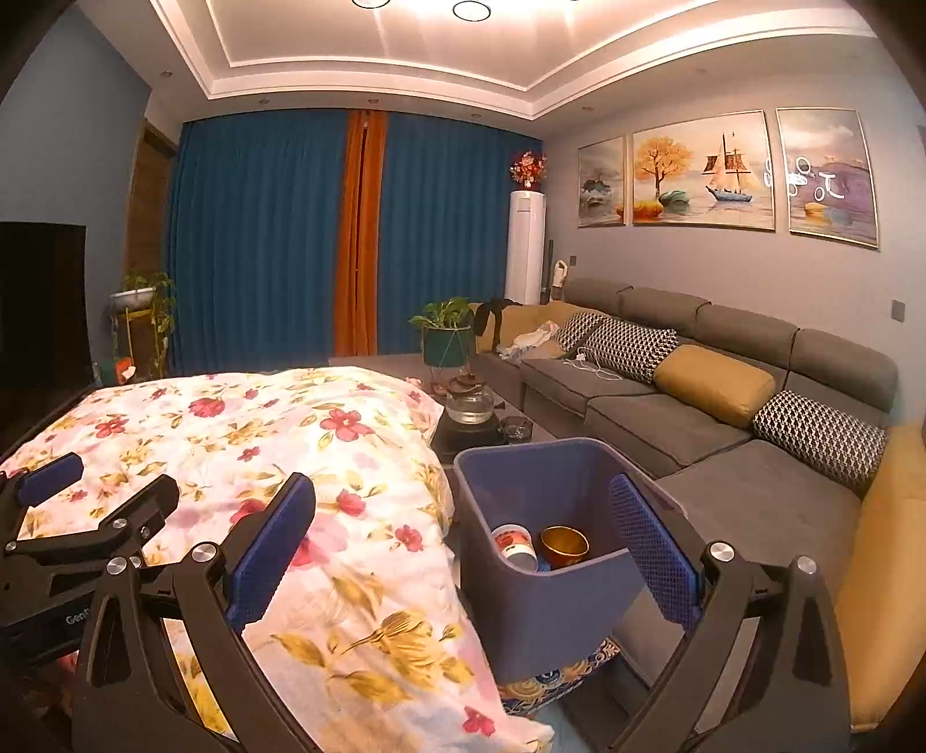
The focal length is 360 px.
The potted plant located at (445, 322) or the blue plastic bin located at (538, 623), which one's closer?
The blue plastic bin is nearer.
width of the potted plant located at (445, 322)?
Somewhere near 0.193 meters.
